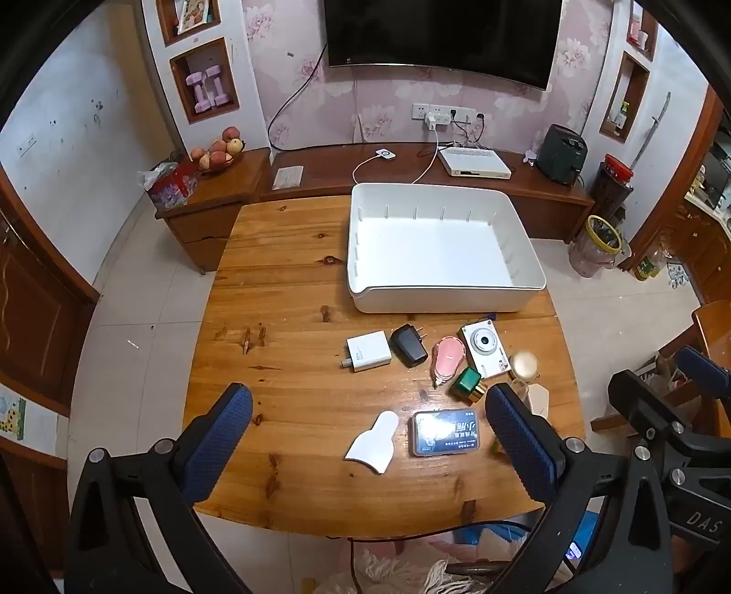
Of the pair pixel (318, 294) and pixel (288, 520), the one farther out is pixel (318, 294).
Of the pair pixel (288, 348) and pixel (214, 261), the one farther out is pixel (214, 261).
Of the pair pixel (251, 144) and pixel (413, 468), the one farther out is pixel (251, 144).
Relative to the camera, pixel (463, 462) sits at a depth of 0.32 m.
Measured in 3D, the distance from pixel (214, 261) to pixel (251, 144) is 0.60 m.
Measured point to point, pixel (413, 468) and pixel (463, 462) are 0.07 m apart.
